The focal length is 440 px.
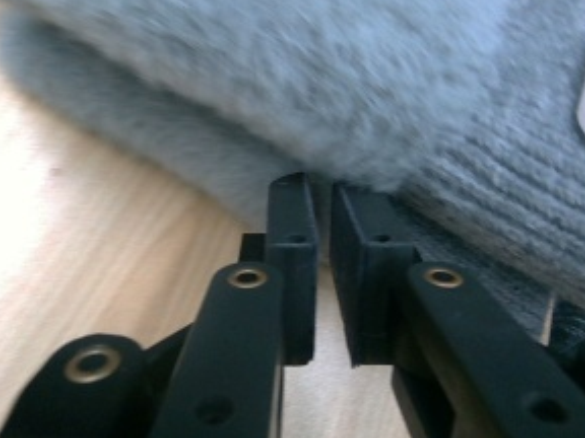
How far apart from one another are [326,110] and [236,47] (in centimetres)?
2.5

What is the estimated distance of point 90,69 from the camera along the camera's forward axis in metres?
0.125

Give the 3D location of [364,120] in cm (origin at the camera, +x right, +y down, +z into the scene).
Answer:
(1.7, -2.3, 10.3)

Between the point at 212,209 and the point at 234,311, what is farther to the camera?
the point at 212,209

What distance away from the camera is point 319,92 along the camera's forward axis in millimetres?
102

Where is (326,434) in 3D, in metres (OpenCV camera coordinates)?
(0.009, 0.058, 0.118)

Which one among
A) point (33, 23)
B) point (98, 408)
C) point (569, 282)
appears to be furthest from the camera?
point (33, 23)

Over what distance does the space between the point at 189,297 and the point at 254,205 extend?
31 millimetres

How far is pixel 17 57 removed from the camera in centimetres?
12.7

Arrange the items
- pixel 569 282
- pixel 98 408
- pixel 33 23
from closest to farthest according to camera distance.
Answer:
pixel 98 408, pixel 569 282, pixel 33 23

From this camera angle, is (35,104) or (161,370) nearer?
(161,370)

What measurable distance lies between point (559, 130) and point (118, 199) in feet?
0.380

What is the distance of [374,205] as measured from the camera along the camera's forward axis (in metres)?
0.095

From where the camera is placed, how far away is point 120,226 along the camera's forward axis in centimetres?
12.2

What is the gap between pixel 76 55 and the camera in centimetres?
12.5

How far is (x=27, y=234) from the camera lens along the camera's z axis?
0.377 ft

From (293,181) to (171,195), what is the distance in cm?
4.2

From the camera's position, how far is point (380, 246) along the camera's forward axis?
3.15 inches

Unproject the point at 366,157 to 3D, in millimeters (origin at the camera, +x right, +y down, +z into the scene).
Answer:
(16, -14, 97)

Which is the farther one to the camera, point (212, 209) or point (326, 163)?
point (212, 209)

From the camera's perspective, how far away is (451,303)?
0.067 meters

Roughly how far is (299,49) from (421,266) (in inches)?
2.19

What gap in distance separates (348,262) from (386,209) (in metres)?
0.015
